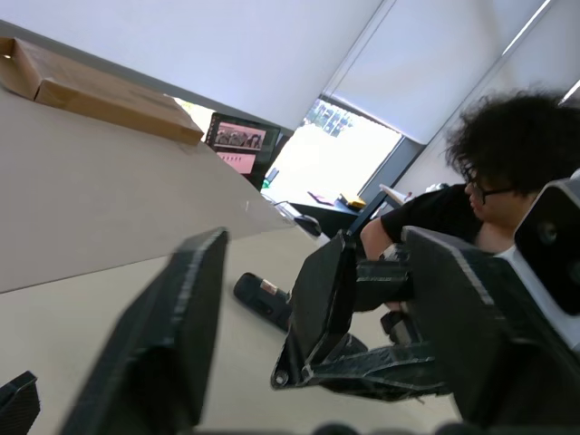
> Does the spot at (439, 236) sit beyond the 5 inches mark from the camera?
No.
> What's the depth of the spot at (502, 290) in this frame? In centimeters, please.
Around 6.7 centimeters.
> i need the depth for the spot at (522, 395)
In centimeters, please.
Around 6.1 centimeters.
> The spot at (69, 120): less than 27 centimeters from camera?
No.
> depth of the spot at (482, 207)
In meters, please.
Around 0.736 meters.
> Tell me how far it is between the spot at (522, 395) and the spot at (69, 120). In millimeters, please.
Around 567 millimeters.
